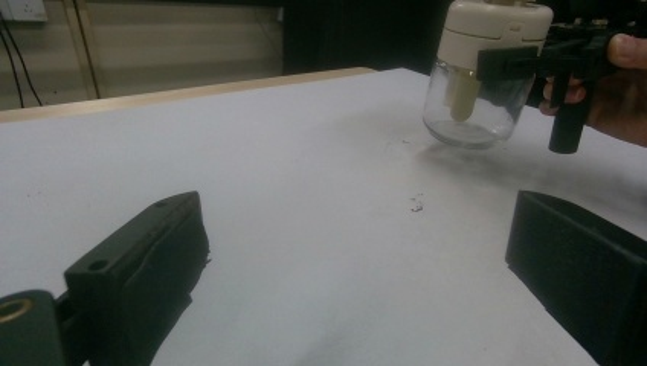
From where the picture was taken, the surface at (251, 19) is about 158.7 cm away.
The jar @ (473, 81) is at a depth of 27.1 cm.
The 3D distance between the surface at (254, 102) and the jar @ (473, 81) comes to 26.6 cm.
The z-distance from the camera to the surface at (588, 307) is 6.8 cm.
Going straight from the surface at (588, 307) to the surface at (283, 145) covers 29.1 cm.
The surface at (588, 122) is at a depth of 30.1 cm.
